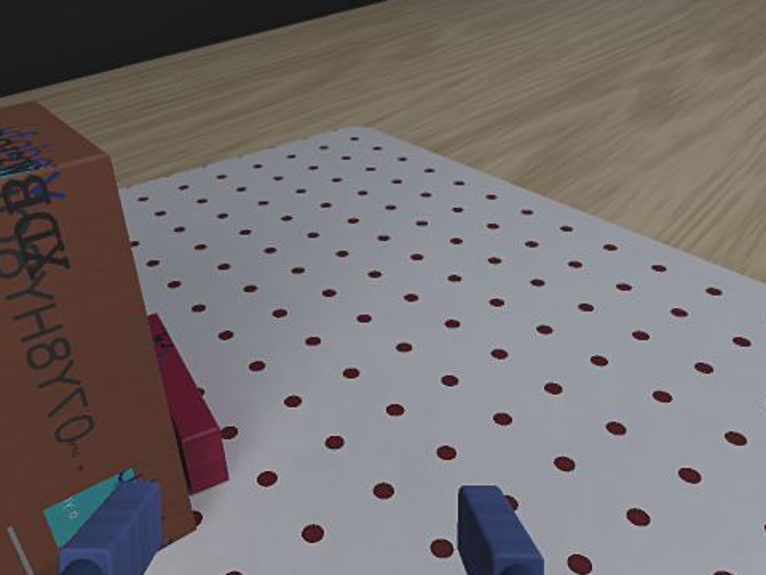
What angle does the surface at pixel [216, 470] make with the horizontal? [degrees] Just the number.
90
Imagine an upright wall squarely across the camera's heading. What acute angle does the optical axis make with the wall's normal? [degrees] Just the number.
32
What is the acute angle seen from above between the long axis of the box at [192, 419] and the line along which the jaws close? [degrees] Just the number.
62
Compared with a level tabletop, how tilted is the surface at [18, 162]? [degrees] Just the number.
0
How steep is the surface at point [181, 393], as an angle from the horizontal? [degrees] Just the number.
0
